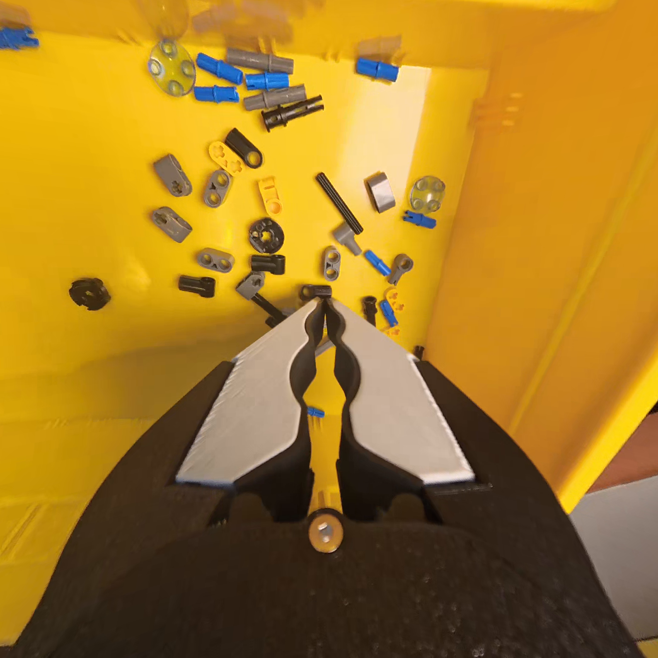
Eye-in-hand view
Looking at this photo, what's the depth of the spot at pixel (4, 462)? Approximately 16.8 centimetres.
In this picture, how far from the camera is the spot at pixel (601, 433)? Approximately 8.1 centimetres.
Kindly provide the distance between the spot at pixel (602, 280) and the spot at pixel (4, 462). Approximately 27.4 centimetres.
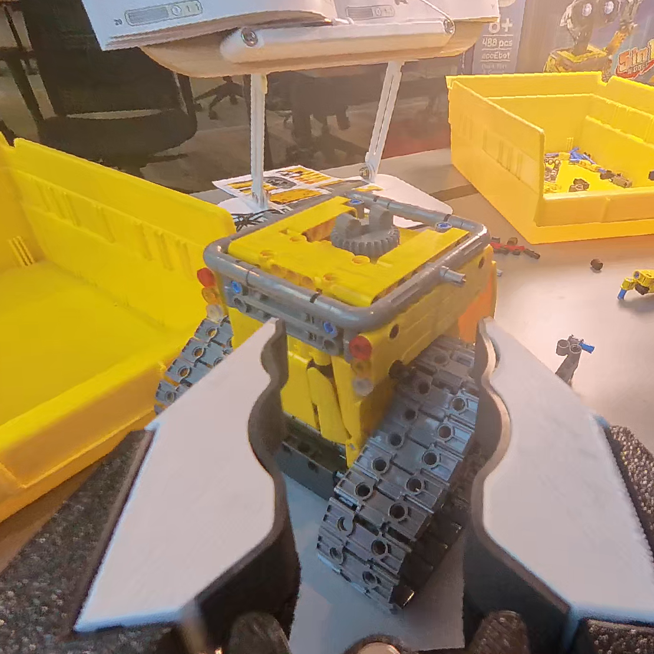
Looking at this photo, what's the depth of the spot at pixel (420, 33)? Approximately 42.5 centimetres.
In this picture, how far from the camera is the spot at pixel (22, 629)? Approximately 6.2 centimetres.
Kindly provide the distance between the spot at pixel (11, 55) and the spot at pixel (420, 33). Approximately 199.9 centimetres.
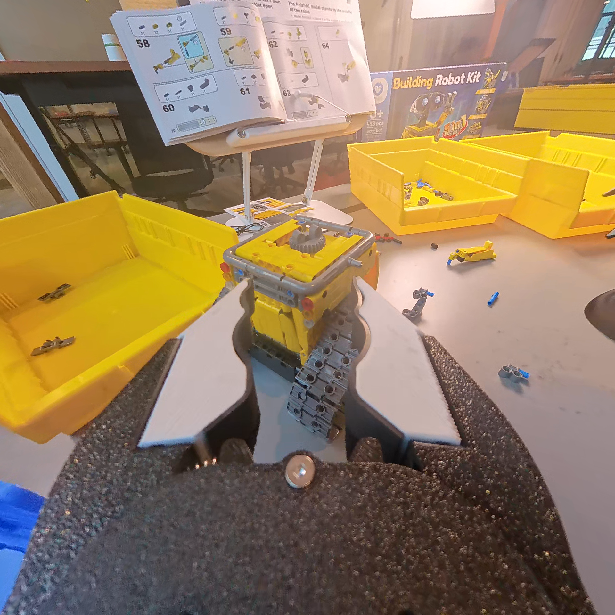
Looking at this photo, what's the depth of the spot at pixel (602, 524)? Approximately 15.3 centimetres.
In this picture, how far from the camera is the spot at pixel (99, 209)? Approximately 37.9 centimetres.
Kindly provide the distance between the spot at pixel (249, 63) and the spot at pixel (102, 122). Approximately 431.2 centimetres.
